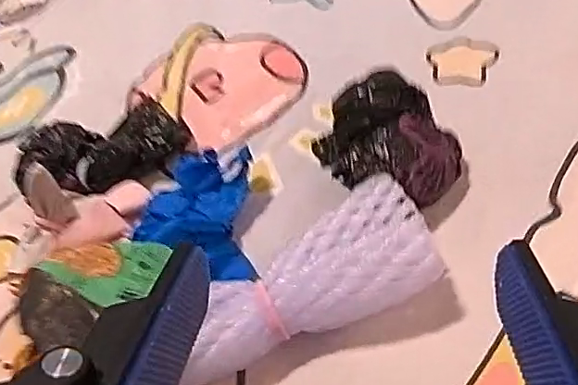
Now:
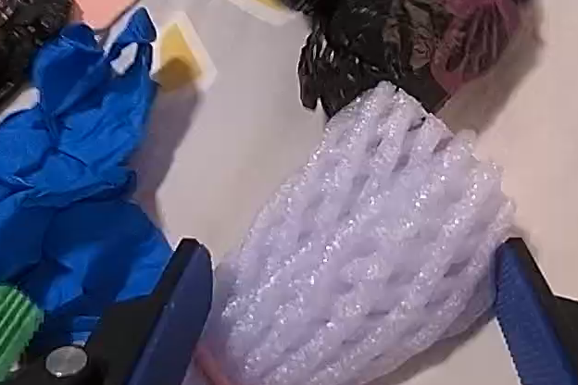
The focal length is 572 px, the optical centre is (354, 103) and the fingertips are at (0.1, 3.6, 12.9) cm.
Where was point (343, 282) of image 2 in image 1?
[340, 274]
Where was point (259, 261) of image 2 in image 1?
[295, 257]
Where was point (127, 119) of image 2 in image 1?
[233, 199]
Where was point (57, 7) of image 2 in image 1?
[183, 135]
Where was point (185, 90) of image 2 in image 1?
[264, 193]
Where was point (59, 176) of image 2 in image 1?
[194, 219]
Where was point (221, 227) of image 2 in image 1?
[276, 255]
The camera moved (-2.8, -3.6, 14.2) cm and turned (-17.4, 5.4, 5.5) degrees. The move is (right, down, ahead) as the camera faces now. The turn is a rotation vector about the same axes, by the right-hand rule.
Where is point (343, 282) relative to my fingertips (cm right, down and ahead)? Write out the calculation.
Match in image 1: (340, 274)
Lens distortion: small
Without the rotation = (340, 274) rotated by (17.4, -5.4, -5.5) degrees = (295, 99)
Disparity in y = 99 - 282 = -183 px
Pixels from centre = 99 - 103 = -4 px
Depth = (focal length * move down - pixels from centre * move ahead) / disparity = (572 * (-3.6) - (-4) * 14.2) / (-183) = (-2059.2 - (-56.8)) / (-183) = -2002.4 / (-183) = 10.9 cm
Right of the camera = (x - centre x) * depth / focal length = (343 - 354) * 10.9 / 572 = -0.2 cm
Down from the camera = (y - centre y) * depth / focal length = (282 - 103) * 10.9 / 572 = 3.4 cm
From the fingertips = (right, down, depth) - fingertips = (-0.2, 3.4, 10.9) - (0.1, 3.6, 12.9) = (-0.3, -0.2, -2.0) cm
If I closed now, would that point be between the fingertips? yes
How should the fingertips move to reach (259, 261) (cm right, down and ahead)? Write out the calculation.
Match in image 1: (295, 257)
Lens distortion: small
Without the rotation = (295, 257) rotated by (17.4, -5.4, -5.5) degrees = (249, 88)
Disparity in y = 88 - 261 = -173 px
Pixels from centre = 88 - 103 = -15 px
Depth = (focal length * move down - pixels from centre * move ahead) / disparity = (572 * (-3.6) - (-15) * 14.2) / (-173) = (-2059.2 - (-213)) / (-173) = -1846.2 / (-173) = 10.7 cm
Right of the camera = (x - centre x) * depth / focal length = (259 - 354) * 10.7 / 572 = -1.8 cm
Down from the camera = (y - centre y) * depth / focal length = (261 - 103) * 10.7 / 572 = 3.0 cm
From the fingertips = (right, down, depth) - fingertips = (-1.8, 3.0, 10.7) - (0.1, 3.6, 12.9) = (-1.9, -0.6, -2.2) cm
If I closed now, would that point be between the fingertips? maybe
